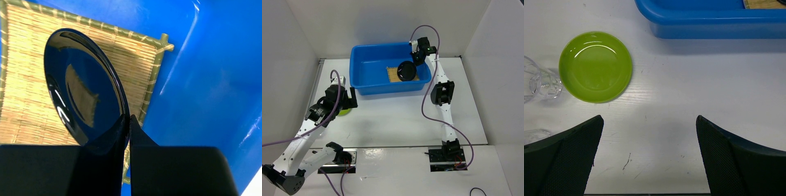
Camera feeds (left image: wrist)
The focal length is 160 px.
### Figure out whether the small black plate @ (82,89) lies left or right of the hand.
Left, as far as I can tell.

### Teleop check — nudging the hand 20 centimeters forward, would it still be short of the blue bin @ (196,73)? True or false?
False

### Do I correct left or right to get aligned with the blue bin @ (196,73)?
Confirmed: right.

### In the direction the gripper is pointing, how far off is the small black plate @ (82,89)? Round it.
Around 4 centimeters forward.

